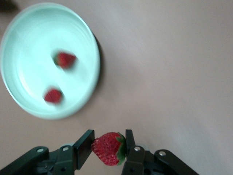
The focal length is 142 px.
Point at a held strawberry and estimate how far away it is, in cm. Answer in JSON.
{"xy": [108, 148], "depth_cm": 13.1}
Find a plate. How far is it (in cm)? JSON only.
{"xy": [22, 32], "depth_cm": 26.9}
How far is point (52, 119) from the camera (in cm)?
28.3
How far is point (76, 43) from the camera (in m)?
0.257
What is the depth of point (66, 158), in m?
0.098
